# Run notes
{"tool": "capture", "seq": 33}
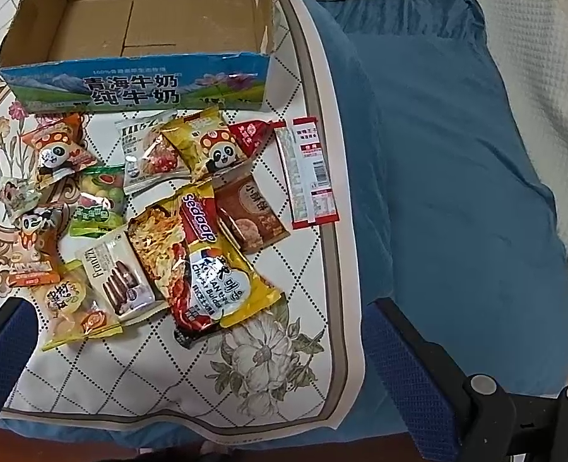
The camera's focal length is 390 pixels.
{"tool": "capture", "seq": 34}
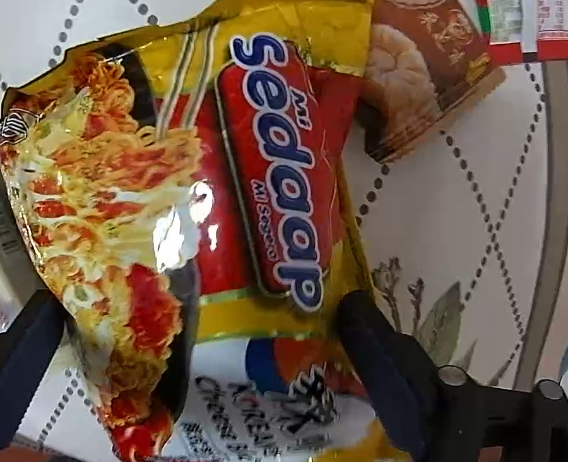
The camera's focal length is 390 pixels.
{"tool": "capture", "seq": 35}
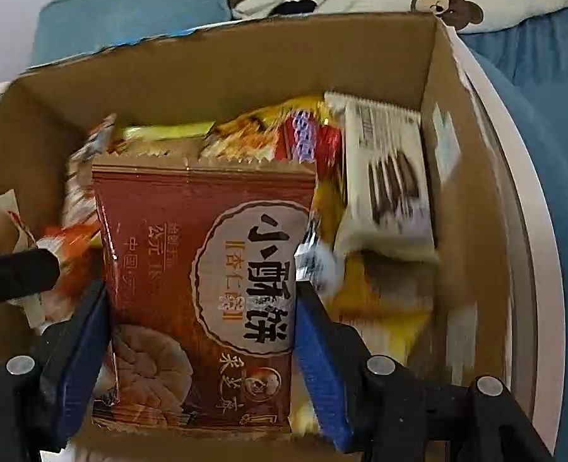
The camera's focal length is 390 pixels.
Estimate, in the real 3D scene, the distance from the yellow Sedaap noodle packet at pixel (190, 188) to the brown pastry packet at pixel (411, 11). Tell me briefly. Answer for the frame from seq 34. 9.5 centimeters
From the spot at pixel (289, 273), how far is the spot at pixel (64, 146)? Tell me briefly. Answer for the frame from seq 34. roughly 6.2 centimeters
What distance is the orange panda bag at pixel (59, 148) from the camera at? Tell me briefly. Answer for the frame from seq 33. About 40.3 centimeters.
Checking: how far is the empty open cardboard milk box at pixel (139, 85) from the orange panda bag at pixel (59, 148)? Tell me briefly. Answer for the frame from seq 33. Estimated: 12.6 centimeters.
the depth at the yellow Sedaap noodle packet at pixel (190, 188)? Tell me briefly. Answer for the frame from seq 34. Somewhere near 8.3 centimeters.
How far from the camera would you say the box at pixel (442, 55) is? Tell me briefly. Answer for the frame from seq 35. The box at pixel (442, 55) sits about 20.1 centimeters away.
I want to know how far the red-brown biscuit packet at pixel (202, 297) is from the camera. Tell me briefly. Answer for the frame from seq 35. Depth: 10.5 centimeters.
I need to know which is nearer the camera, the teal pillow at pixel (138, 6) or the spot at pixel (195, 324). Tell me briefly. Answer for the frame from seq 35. Looks like the spot at pixel (195, 324).
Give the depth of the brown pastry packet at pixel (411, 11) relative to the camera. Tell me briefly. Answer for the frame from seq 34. That's 11.2 centimeters.
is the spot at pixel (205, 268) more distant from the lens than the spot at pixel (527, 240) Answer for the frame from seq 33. Nope
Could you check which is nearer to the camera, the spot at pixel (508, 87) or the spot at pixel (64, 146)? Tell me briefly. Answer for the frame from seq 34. That would be the spot at pixel (64, 146).
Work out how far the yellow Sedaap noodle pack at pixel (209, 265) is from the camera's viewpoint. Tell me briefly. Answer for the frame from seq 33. It's 40.1 centimeters away.
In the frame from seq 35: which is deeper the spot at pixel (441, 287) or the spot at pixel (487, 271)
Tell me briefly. The farther one is the spot at pixel (441, 287).
